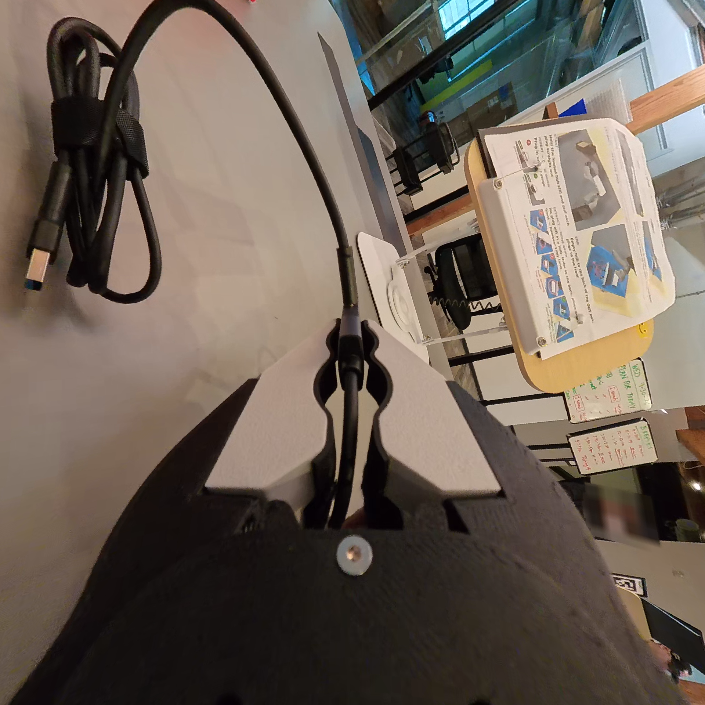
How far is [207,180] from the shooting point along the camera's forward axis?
0.211m

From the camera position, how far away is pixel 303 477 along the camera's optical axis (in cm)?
6.8

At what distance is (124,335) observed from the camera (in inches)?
5.64

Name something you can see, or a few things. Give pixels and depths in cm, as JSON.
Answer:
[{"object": "plug", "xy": [349, 343], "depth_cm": 10.5}]

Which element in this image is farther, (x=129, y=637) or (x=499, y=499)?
(x=499, y=499)

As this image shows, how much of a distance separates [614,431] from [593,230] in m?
1.446

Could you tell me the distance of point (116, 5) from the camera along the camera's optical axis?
0.602ft

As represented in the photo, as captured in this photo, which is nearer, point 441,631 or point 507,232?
point 441,631

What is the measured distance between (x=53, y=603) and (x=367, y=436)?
0.237 meters

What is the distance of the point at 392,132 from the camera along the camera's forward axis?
12.962 feet

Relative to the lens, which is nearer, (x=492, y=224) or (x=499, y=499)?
(x=499, y=499)

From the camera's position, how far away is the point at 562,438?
15.212ft

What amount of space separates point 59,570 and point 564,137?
0.592 meters

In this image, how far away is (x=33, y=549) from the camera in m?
0.103

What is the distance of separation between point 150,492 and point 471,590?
0.208 feet

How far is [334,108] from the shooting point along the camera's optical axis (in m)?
0.461

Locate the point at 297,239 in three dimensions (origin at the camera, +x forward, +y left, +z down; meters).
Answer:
(0.289, 0.053, -0.111)

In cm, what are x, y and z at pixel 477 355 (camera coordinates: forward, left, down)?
(202.1, -85.7, 2.1)
